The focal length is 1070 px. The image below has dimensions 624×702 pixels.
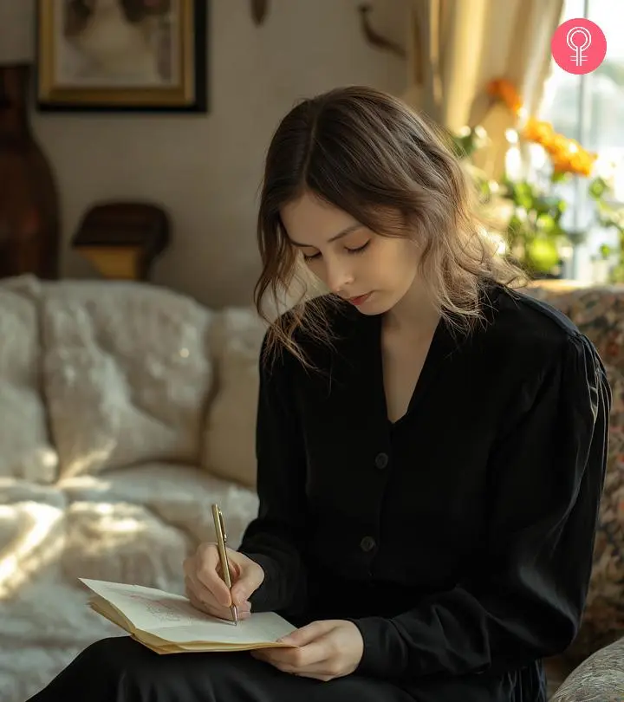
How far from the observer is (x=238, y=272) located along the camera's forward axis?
3.30 meters

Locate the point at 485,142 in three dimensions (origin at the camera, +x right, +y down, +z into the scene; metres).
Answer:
(0.45, -0.53, 2.74)

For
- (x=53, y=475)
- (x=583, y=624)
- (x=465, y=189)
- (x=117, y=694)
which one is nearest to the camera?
(x=117, y=694)

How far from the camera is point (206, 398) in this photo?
2.75 m

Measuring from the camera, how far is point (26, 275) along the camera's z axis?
2924mm

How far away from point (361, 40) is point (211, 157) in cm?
57

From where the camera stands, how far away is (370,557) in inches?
54.0

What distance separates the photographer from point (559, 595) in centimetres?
129

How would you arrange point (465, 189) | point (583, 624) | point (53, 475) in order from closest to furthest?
point (465, 189)
point (583, 624)
point (53, 475)

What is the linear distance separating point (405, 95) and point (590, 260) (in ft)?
2.26

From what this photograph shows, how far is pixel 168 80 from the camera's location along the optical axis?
3213mm

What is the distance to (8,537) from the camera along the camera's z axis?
219 centimetres

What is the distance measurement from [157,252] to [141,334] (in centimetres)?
53

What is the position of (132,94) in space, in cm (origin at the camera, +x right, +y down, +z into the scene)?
(-55, -78, 324)

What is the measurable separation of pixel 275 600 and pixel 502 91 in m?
1.80

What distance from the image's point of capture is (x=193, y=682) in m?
1.14

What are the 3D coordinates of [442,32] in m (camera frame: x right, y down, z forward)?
(0.35, -0.85, 2.84)

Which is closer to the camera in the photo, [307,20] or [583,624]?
[583,624]

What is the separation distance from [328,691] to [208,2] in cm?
247

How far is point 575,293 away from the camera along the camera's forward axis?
191cm

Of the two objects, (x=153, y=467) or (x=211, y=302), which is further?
(x=211, y=302)

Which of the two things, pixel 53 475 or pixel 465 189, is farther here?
pixel 53 475

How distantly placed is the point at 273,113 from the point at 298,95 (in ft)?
0.33
